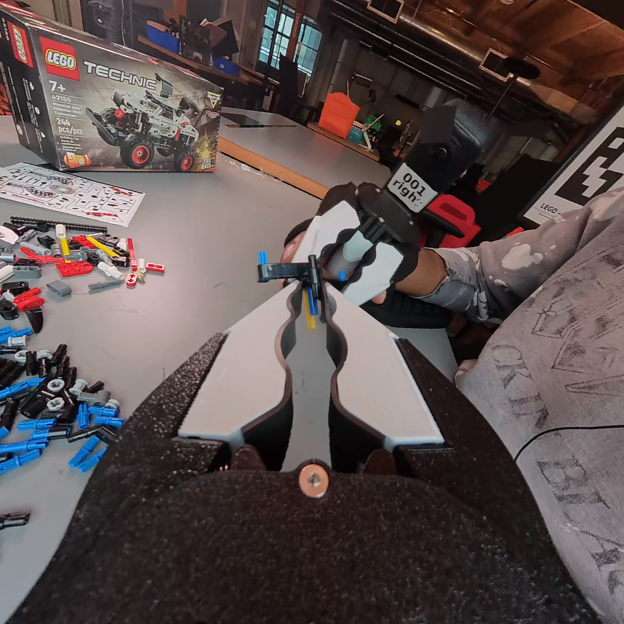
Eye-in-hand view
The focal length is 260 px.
The distance between the lens and point column 86, row 128 is 338 mm.
The distance between the lens and point column 145, row 193 is 386 mm.
The distance between the lens and point column 201, row 6 is 3001 mm.
